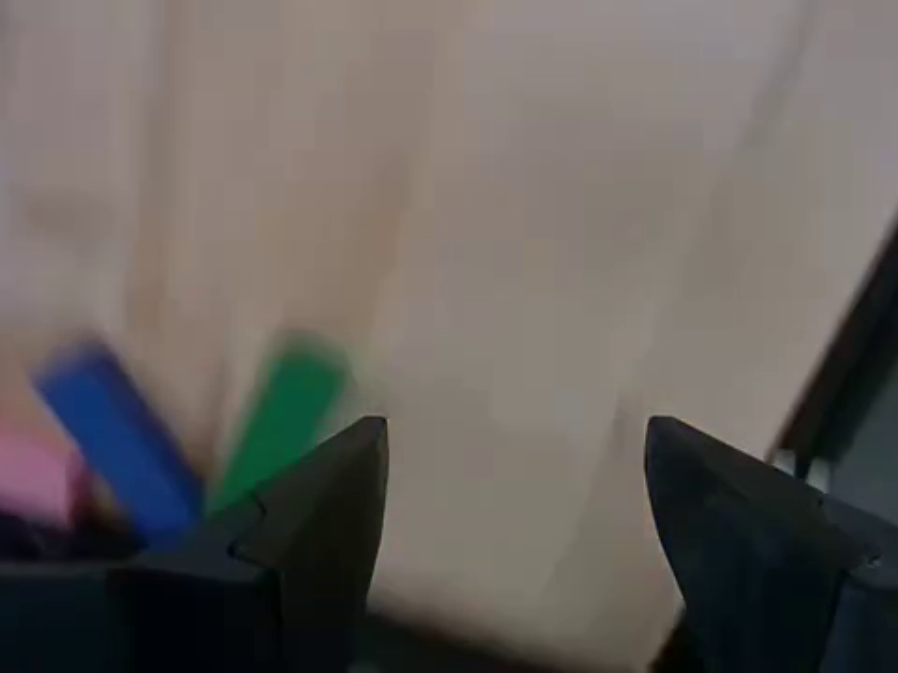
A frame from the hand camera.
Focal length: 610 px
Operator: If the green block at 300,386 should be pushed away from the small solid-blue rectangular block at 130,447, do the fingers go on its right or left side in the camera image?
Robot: left
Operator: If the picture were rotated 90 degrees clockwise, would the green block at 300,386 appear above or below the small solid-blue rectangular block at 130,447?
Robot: below
